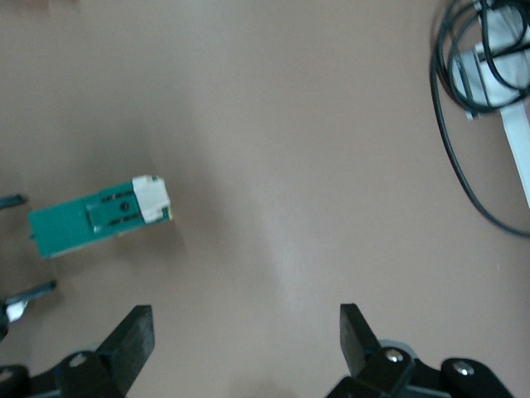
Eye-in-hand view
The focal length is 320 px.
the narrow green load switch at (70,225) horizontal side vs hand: left
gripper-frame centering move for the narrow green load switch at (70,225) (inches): left: 6.7, up: 0.8
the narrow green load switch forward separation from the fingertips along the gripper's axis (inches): 5.3
